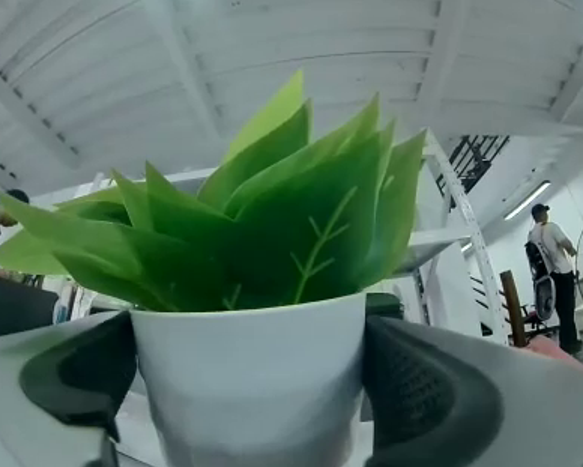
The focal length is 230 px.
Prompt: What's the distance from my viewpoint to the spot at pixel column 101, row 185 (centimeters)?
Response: 118.1

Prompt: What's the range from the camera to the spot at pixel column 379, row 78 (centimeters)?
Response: 169.6

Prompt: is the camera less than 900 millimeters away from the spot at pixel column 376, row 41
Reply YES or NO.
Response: NO

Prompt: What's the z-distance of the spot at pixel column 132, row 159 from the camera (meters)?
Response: 2.207

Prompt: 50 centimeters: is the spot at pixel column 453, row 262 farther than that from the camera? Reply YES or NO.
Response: YES

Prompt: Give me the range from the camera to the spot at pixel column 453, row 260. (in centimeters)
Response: 125.0

